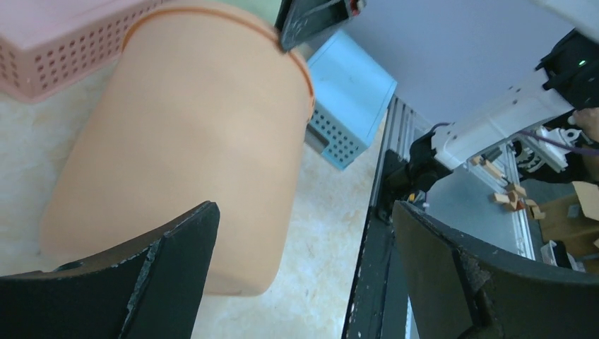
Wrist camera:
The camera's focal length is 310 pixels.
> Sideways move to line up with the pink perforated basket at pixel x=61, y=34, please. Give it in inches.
11.2 inches to the left
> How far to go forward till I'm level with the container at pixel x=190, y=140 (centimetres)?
8.8 centimetres
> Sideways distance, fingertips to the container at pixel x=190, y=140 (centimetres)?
8.9 centimetres to the left
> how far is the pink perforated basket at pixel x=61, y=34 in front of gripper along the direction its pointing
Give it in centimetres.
26.6 centimetres
